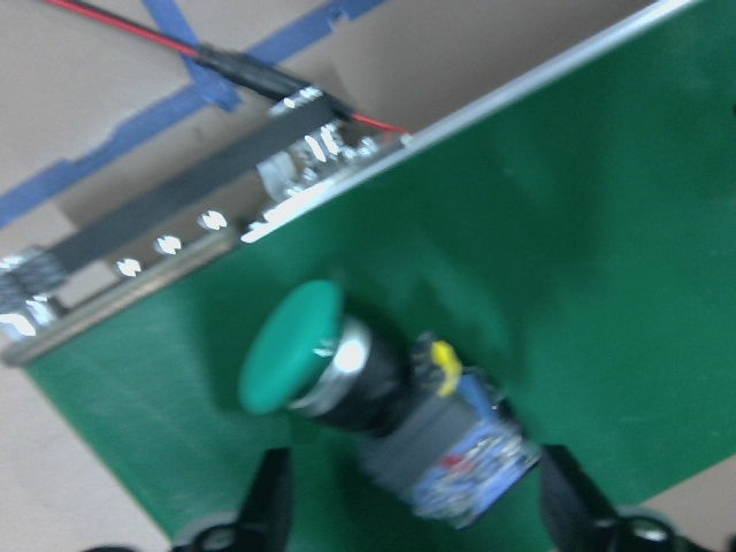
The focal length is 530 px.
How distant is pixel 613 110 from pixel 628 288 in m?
0.054

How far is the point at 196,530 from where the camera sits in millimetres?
111

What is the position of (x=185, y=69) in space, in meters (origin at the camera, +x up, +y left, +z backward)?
(0.078, 0.069, -0.199)

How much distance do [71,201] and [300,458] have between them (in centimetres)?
13.4

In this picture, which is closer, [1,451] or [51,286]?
[51,286]

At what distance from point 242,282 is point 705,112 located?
14.1 cm

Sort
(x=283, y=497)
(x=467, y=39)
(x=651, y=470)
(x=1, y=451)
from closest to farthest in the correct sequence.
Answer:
(x=283, y=497) → (x=651, y=470) → (x=467, y=39) → (x=1, y=451)

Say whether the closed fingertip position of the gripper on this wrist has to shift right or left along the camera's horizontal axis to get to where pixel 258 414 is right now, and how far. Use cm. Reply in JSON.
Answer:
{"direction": "left", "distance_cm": 4.5}

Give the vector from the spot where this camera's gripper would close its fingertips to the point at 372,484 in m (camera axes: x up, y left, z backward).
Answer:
(-0.010, 0.012, -0.014)

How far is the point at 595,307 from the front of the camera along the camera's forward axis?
16.6cm

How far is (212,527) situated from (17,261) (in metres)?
0.093

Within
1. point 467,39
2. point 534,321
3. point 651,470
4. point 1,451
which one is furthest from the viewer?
point 1,451

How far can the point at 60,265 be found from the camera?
0.490 ft

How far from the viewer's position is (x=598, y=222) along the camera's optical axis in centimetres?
15.9

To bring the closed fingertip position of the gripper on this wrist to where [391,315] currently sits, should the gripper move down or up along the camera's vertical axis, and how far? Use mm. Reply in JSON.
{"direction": "up", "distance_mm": 46}

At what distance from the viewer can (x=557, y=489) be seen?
0.461 feet

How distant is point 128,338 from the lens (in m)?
0.151

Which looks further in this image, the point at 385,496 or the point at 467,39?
the point at 467,39

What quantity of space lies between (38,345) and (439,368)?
0.114 m

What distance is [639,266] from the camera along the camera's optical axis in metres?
0.164

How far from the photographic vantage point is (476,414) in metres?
0.155

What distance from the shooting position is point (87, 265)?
0.151 m

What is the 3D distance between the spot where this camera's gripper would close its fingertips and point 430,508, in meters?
0.015

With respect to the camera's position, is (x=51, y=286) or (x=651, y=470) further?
(x=651, y=470)

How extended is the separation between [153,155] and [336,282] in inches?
4.07

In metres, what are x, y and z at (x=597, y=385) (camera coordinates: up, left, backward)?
(-0.035, -0.074, -0.175)

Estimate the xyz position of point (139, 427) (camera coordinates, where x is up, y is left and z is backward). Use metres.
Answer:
(-0.045, 0.069, -0.159)
